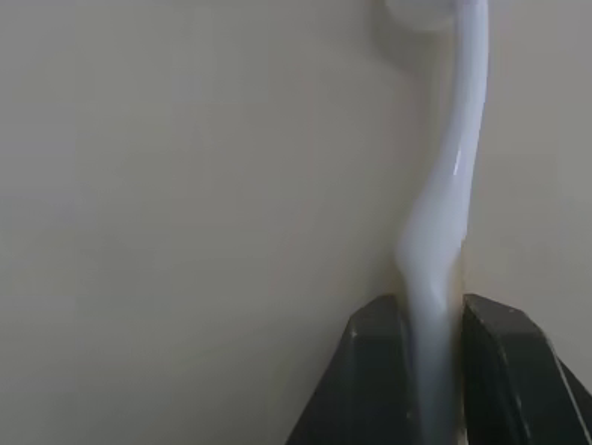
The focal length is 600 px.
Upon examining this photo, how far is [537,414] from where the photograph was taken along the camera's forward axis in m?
0.06

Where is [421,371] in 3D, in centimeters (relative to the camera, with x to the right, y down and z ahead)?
(1.8, 2.1, 8.2)

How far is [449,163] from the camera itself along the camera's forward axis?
94 mm

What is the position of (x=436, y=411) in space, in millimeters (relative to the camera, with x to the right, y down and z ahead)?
(20, 27, 81)

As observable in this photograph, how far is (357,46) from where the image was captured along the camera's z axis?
11.5 cm

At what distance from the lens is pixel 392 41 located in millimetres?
112

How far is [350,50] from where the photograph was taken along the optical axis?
11.6 centimetres

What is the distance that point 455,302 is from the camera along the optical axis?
8.6cm

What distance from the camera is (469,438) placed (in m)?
0.08

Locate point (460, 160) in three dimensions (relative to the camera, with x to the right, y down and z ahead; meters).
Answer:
(0.026, -0.010, 0.094)

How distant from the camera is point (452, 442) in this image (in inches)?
3.19

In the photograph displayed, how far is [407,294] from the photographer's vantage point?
0.287 ft
